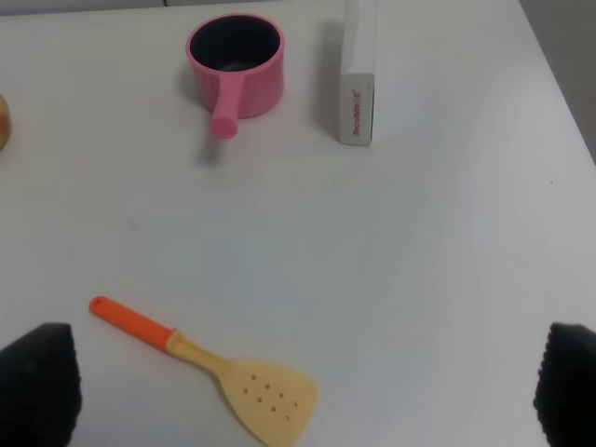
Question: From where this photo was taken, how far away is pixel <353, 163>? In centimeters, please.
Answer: 50.4 cm

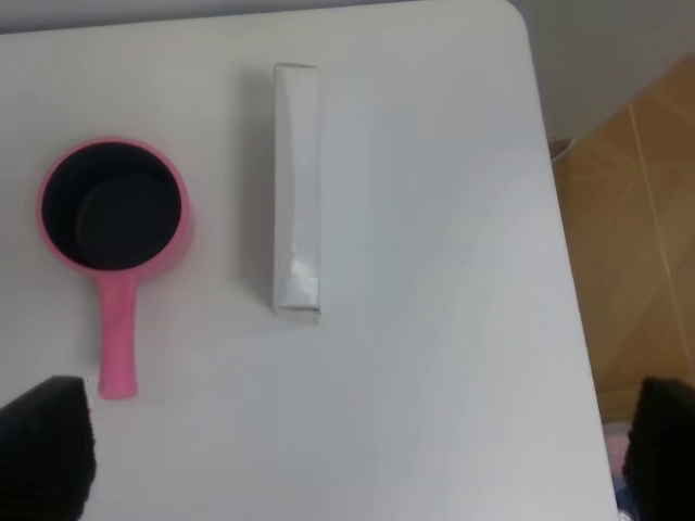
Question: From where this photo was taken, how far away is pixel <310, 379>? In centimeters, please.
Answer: 44.3 cm

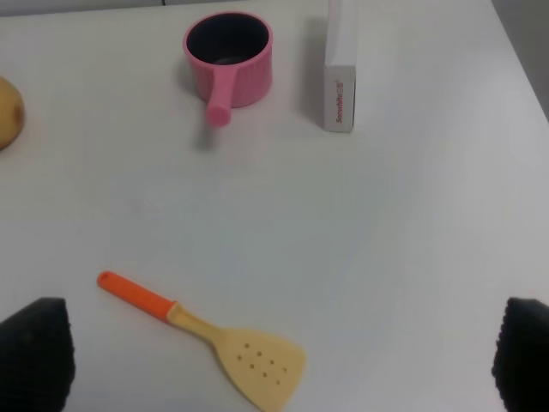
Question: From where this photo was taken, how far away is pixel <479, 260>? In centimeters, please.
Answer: 42.3 cm

